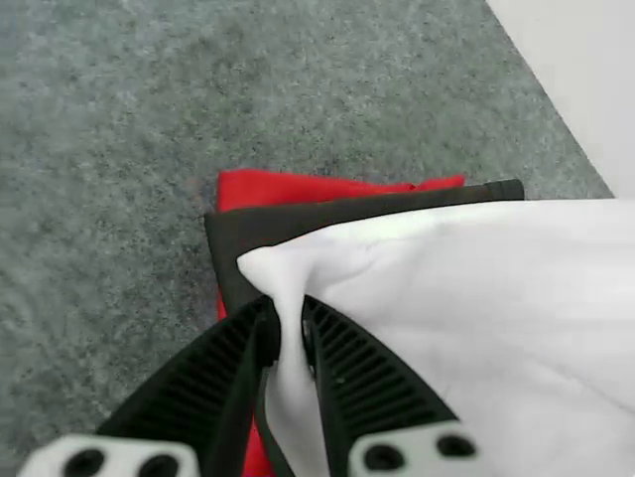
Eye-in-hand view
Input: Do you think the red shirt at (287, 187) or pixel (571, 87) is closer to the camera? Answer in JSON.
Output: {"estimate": "red shirt at (287, 187)"}
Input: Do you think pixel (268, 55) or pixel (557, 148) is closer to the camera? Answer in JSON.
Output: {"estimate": "pixel (268, 55)"}
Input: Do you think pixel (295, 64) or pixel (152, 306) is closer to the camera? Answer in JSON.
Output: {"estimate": "pixel (152, 306)"}
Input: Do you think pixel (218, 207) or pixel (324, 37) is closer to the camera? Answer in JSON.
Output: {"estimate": "pixel (218, 207)"}
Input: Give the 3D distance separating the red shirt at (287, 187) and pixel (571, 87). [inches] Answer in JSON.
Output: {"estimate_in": 12.2}
